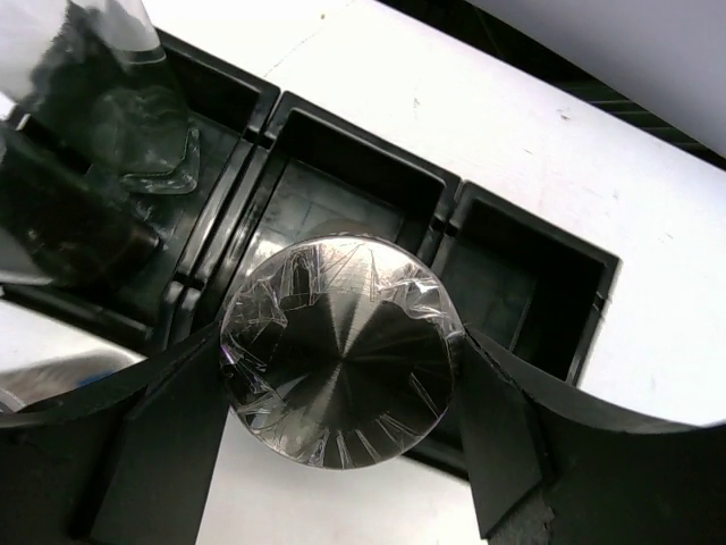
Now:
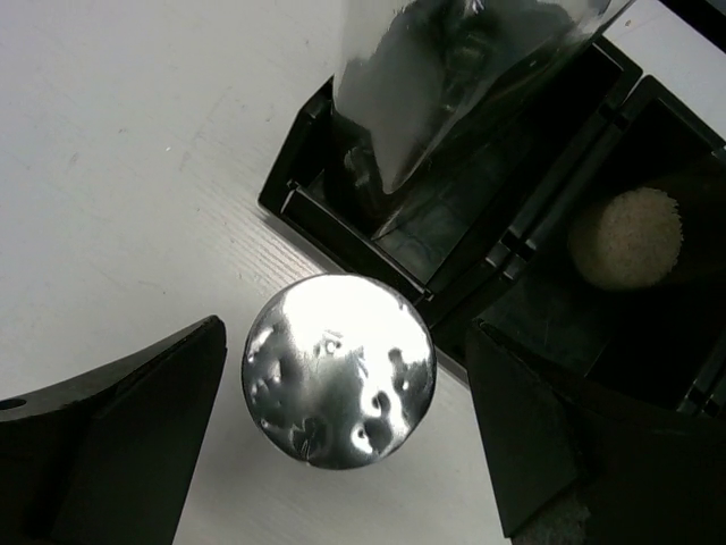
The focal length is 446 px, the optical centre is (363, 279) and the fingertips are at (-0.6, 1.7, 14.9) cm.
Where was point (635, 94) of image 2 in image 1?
[277, 112]
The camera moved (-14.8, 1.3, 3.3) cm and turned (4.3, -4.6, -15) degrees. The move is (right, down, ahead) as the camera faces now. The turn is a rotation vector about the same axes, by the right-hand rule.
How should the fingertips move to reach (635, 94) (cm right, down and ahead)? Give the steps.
Same point in image 1: (277, 112)
Lens distortion: small
Without the rotation = (277, 112) rotated by (-4.3, 4.6, 15) degrees = (355, 139)
Parallax in x = 355 - 635 = -280 px
Pixels from centre = 355 - 363 = -8 px
Depth = (focal length · move right - pixels from centre · move ahead) / parallax = (446 · (-14.8) - (-8) · 3.3) / (-280) = (-6600.8 - (-26.4)) / (-280) = -6574.4 / (-280) = 23.5 cm
Right of the camera ≈ 14.6 cm
Down from the camera ≈ -9.9 cm
Offset = (right, down, depth) - fingertips = (14.6, -9.9, 23.5) - (-0.6, 1.7, 14.9) = (15.2, -11.6, 8.6) cm
Would closing now pinch that exact spot? no
